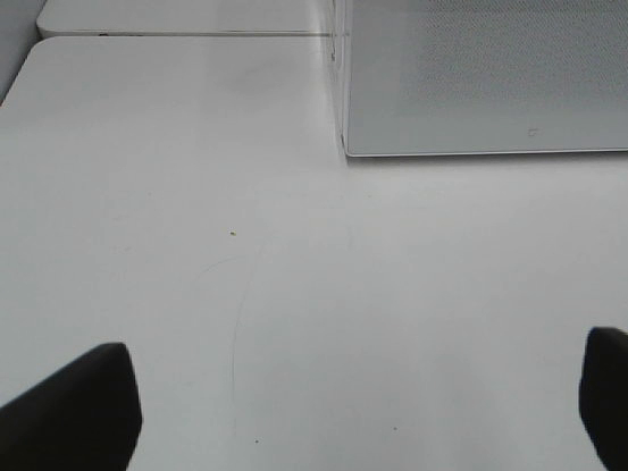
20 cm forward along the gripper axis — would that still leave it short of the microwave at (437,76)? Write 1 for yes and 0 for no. 1
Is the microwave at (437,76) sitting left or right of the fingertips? right
